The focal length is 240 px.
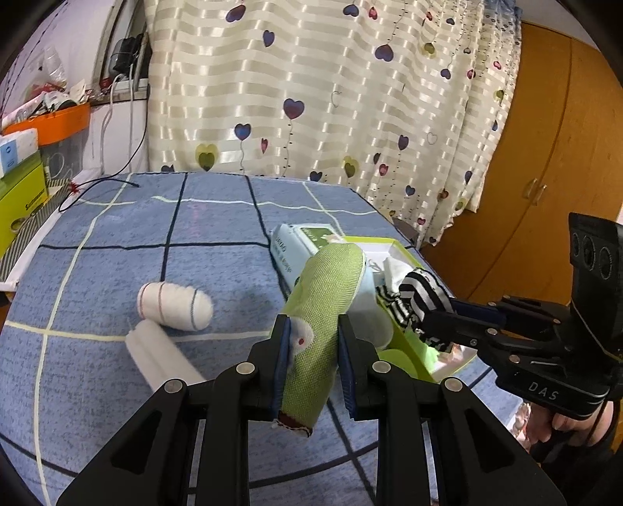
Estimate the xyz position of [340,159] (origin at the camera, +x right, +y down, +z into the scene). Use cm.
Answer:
(10.5, -34.7, 76.4)

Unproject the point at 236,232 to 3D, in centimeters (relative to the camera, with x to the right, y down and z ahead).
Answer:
(-12.3, -4.8, 39.1)

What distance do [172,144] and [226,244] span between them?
38.0cm

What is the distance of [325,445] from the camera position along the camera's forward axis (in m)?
0.174

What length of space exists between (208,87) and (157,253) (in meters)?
0.445

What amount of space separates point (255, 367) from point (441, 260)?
4.075 feet

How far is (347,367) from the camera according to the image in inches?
3.20

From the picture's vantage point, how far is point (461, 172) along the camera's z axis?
2.745ft

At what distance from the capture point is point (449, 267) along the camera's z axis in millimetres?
1063

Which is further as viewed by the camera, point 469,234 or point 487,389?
point 469,234

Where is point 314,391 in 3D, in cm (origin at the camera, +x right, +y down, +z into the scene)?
(0.2, 5.8, 9.6)

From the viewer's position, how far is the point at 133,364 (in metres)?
0.175

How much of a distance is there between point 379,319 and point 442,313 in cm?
11.6

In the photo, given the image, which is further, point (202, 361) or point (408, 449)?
point (202, 361)

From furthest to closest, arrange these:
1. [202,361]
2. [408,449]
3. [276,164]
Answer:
[276,164]
[202,361]
[408,449]

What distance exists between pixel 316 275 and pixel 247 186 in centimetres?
48.1

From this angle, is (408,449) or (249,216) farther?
(249,216)

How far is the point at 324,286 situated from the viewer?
0.125 meters

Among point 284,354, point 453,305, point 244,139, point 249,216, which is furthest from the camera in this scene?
point 244,139

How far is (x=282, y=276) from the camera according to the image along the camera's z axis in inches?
13.43

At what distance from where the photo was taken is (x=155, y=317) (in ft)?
0.658

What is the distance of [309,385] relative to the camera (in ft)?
0.314

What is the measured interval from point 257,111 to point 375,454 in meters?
0.725
